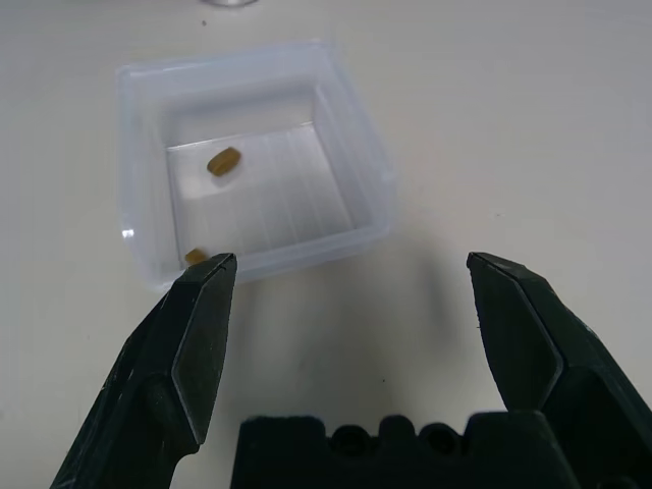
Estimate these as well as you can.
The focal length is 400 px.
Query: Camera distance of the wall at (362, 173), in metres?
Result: 0.187 m
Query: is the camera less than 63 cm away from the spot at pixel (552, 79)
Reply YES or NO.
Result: YES
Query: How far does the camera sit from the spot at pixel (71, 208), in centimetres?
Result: 18.8 cm
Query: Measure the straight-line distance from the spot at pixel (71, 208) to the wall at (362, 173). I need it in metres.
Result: 0.137 m
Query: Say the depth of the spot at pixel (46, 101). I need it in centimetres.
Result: 23.2 cm
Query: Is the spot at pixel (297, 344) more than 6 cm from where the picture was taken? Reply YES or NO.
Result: YES
